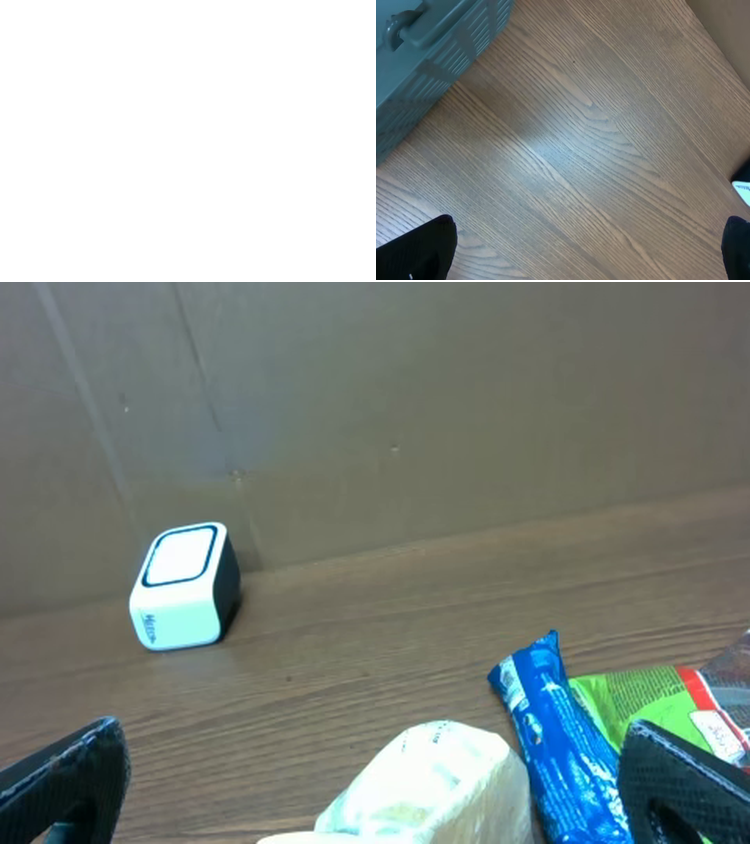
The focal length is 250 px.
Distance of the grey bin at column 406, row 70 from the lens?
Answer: 123mm from the camera.
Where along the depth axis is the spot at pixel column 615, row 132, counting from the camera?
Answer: 431mm or so.
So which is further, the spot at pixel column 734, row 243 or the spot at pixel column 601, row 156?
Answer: The spot at pixel column 601, row 156 is the more distant one.
